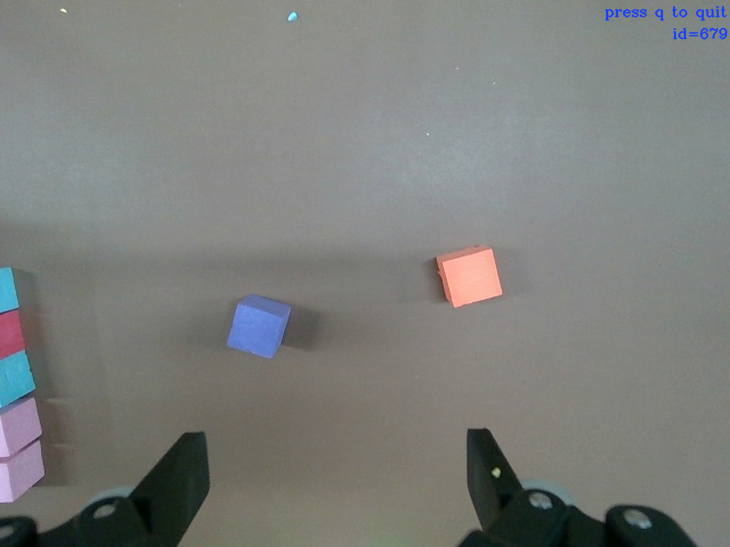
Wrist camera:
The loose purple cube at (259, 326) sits 56 cm from the camera.
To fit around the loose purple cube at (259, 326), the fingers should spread 7 cm.
